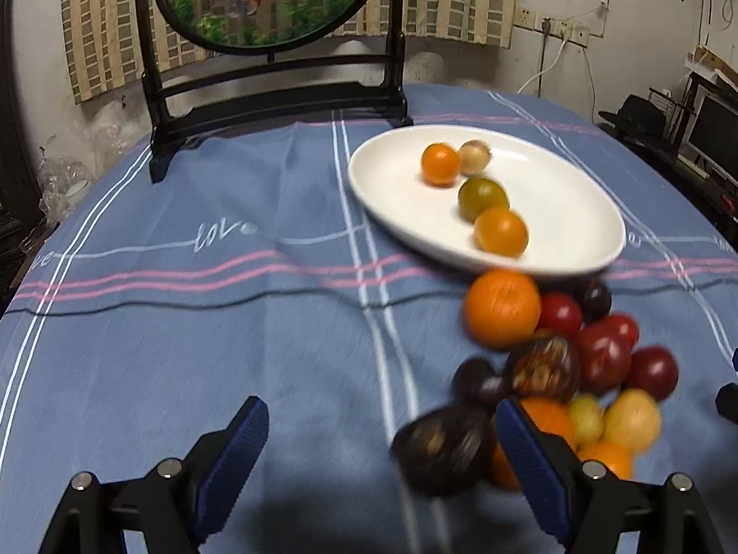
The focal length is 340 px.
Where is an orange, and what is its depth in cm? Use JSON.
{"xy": [502, 305], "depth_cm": 17.6}
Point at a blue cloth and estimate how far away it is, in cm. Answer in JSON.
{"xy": [215, 285], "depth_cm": 22.0}
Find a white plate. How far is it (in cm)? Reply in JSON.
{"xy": [575, 227], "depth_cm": 27.4}
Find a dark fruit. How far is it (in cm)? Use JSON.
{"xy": [443, 453], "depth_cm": 12.7}
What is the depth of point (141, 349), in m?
0.182
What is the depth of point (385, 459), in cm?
14.9
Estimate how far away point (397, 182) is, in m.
0.303
